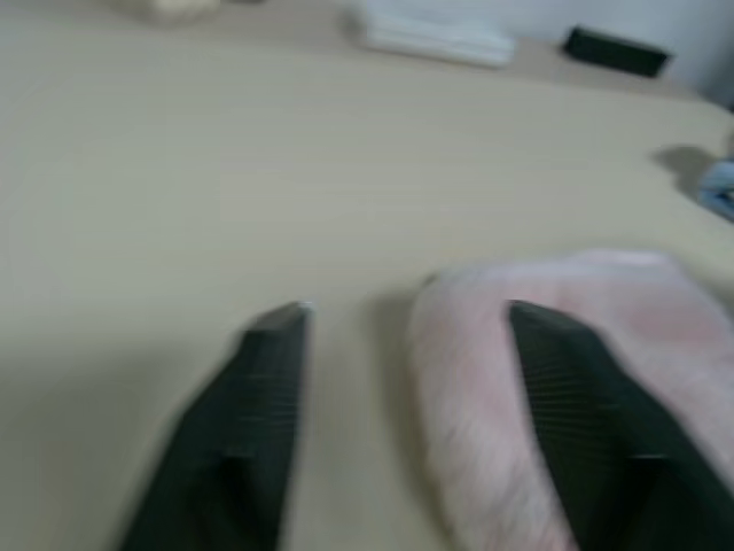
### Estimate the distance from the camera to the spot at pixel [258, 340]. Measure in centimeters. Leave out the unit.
7.8

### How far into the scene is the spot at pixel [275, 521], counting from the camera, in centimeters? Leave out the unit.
7.1

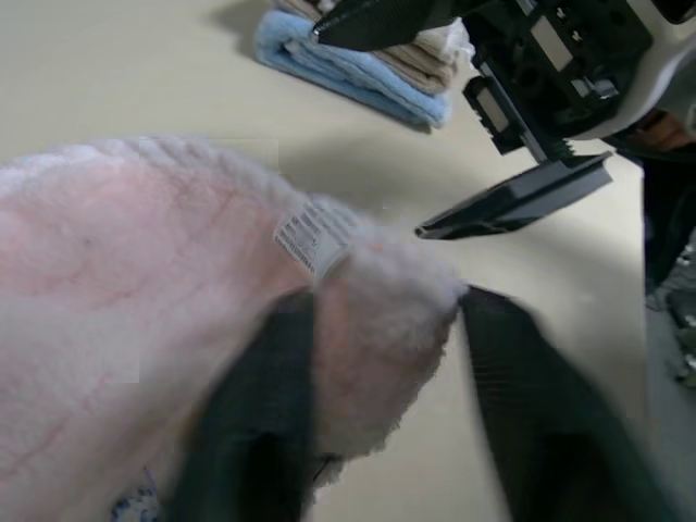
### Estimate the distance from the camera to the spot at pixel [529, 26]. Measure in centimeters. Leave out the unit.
14.4

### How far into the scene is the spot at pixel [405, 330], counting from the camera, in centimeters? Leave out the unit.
9.1

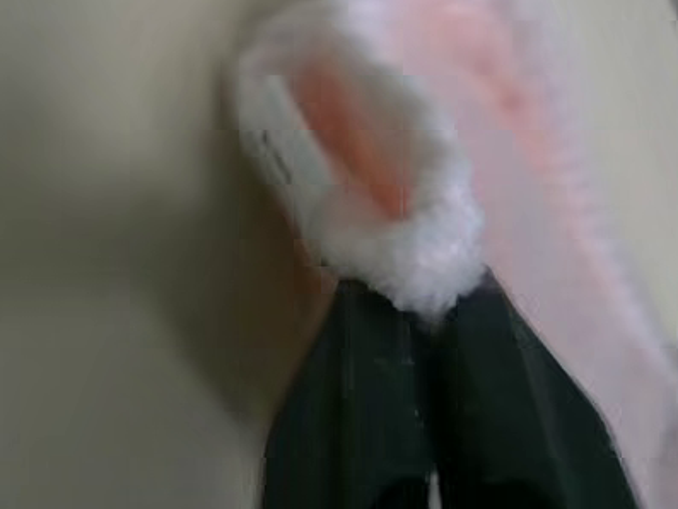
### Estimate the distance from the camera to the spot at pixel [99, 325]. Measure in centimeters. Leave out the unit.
8.6

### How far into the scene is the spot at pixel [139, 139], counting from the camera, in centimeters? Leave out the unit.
9.3

